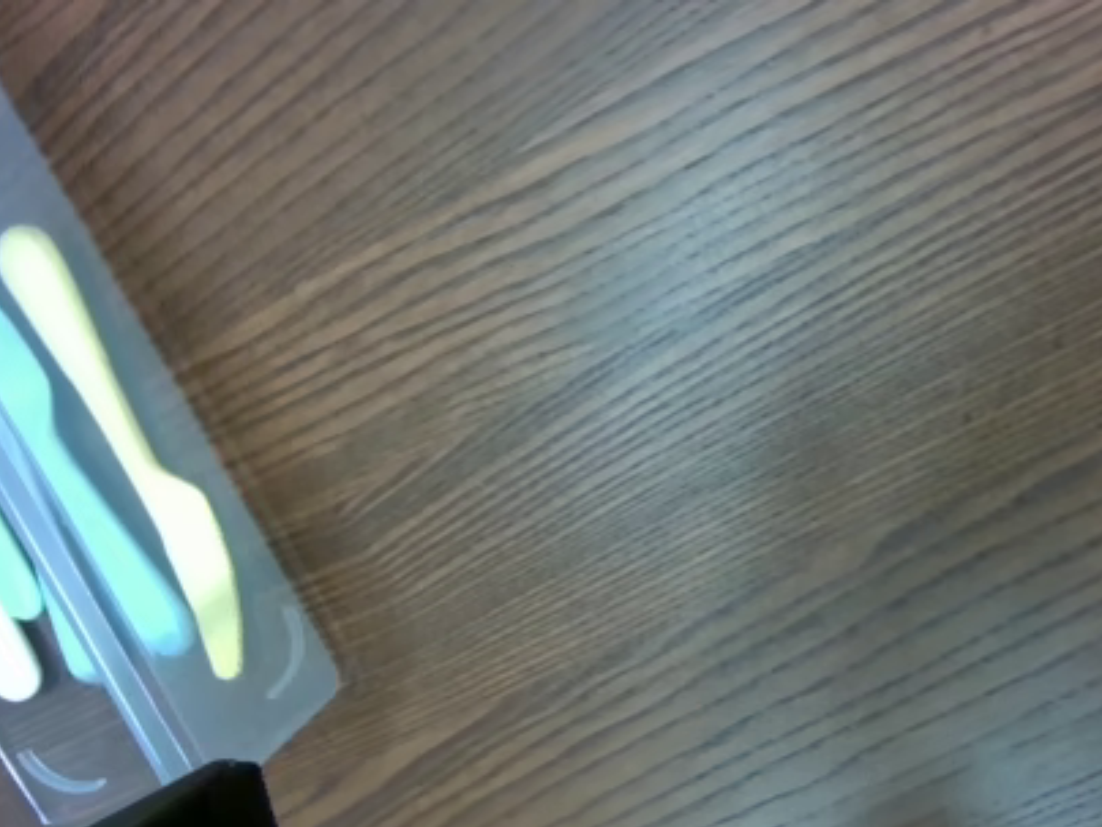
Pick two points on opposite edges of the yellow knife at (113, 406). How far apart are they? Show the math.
Real span: about 16.5 cm
Edges: (18, 228), (241, 644)
Apparent span = sqrt((241 - 18)^2 + (644 - 228)^2) = 472 px
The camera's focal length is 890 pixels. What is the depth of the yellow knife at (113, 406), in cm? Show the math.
Depth = focal length * real span / apparent span = 890 * 16.5 / 472 = 31.1 cm
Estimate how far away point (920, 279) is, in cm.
27.3
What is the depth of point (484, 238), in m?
0.29
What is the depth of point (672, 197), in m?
0.28
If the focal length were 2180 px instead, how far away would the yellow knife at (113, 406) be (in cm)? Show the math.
Depth = focal length * real span / apparent span = 2180 * 16.5 / 472 = 76.2 cm
